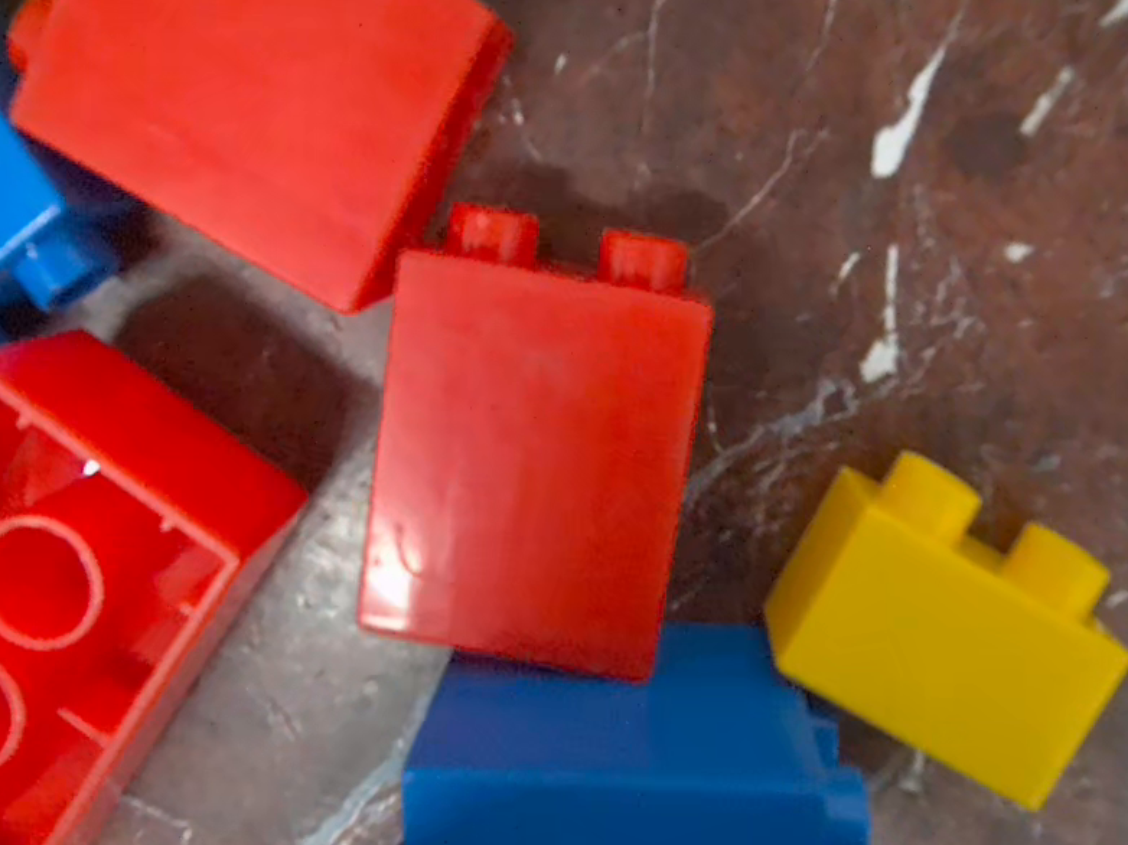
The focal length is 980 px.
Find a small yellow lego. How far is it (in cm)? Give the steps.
Position in the image: (948, 638)
Edges: (802, 537), (1102, 708)
Size in pixels = √((1102 − 802)² + (708 − 537)²) = 345 px
True size ≈ 3.4 cm
Distance from the camera = focal length × true size / size in pixels = 980 × 3.4 / 345 = 9.7 cm
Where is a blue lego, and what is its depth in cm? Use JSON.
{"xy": [631, 824], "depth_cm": 8.7}
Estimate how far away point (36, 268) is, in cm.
10.2
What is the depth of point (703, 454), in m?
0.115
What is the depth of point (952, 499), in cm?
10.1
